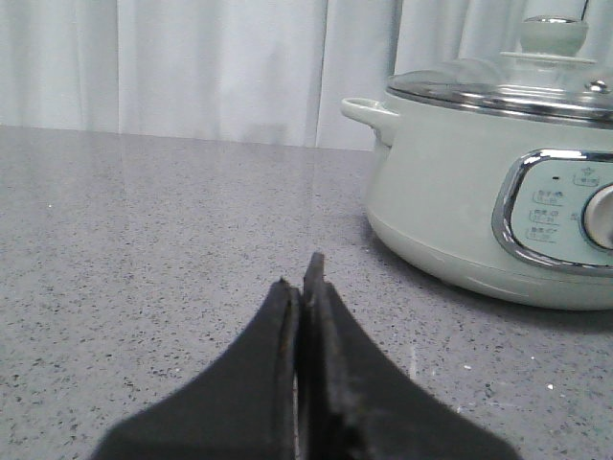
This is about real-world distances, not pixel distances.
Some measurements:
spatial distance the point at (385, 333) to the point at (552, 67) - 23 cm
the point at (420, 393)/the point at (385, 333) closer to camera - The point at (420, 393)
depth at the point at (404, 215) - 34 cm
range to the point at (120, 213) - 44 cm
